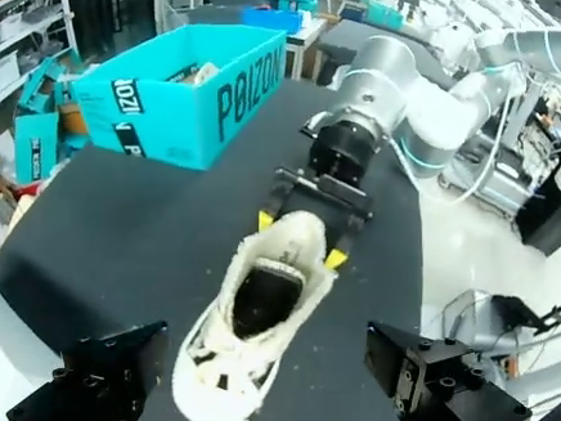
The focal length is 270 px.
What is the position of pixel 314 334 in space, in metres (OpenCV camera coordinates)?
(0.041, 0.141, 0.289)

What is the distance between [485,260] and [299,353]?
1640mm

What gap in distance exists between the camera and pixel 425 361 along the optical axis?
0.063 metres

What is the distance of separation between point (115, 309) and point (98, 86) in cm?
35.1

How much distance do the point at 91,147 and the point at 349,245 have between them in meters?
0.529

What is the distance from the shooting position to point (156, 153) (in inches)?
16.84

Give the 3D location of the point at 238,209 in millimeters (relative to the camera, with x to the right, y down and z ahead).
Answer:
(-60, -2, 392)

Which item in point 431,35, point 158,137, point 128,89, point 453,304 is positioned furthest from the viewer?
point 431,35

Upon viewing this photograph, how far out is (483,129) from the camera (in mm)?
1768

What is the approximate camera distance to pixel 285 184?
1.142 ft

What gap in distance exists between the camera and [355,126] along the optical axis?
324 mm

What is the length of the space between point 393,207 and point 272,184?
0.673 feet

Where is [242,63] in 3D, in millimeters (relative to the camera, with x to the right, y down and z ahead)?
(-61, -251, 412)

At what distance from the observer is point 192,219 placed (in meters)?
0.372

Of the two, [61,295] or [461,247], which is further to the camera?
[461,247]

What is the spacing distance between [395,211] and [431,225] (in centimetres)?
121.1

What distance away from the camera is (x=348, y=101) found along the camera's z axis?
0.339 meters

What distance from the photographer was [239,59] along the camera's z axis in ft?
1.300

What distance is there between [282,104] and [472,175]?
5.915ft

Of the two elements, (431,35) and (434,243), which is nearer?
(434,243)

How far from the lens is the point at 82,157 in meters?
0.441

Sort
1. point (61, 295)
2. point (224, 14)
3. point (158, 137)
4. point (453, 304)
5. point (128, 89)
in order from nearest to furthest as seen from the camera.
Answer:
point (61, 295) → point (128, 89) → point (158, 137) → point (453, 304) → point (224, 14)

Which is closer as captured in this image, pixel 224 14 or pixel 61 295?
pixel 61 295
